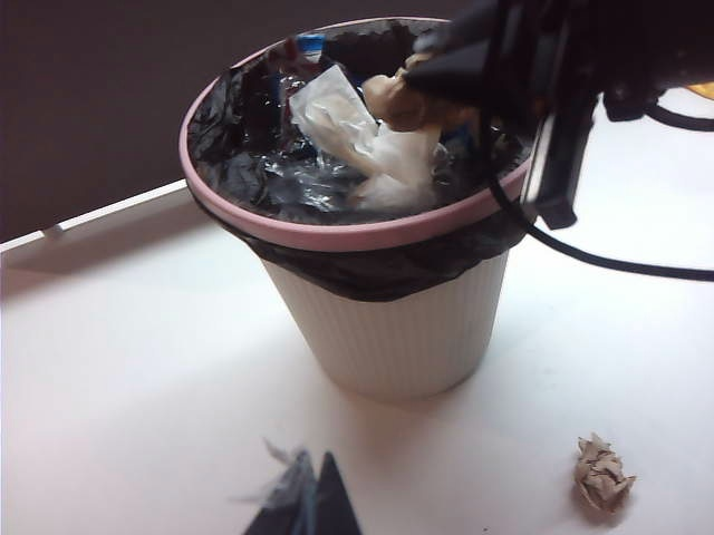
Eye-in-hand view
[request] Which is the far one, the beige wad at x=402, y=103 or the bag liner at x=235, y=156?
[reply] The bag liner, it's more distant.
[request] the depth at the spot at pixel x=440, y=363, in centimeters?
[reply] The depth is 42.7cm.
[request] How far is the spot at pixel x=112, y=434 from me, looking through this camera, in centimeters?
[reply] Depth: 50.1cm.
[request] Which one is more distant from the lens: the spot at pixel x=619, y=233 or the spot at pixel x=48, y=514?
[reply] The spot at pixel x=619, y=233, it's more distant.
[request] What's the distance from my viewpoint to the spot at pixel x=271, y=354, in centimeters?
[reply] I'd say 53.5cm.
